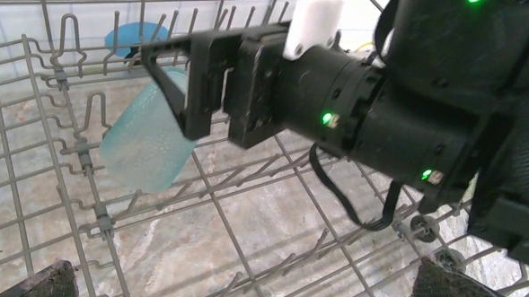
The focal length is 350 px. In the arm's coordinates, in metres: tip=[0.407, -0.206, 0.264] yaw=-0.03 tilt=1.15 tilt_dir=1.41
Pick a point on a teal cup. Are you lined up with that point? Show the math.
Teal cup: at (145, 142)
Going straight down, the gripper lands: below the image
Error right in the image ≈ -0.041 m
Error up in the image ≈ 0.141 m
Image right, in the arm's axes = (cos(yaw), sin(yaw)) = (cos(-0.03), sin(-0.03)) = (1.000, -0.030)
Image up, in the arm's axes = (-sin(yaw), cos(yaw)) = (0.030, 1.000)
Move = error right * image right + error up * image up = -0.041 * (1.000, -0.030) + 0.141 * (0.030, 1.000) = (-0.037, 0.142) m
New position = tip + move = (0.407, -0.206) + (-0.037, 0.142) = (0.370, -0.064) m
Distance to move = sqrt((-0.037)^2 + 0.142^2) = 0.147 m
Lined up (within 0.02 m)? 0.147 >= 0.02, so no
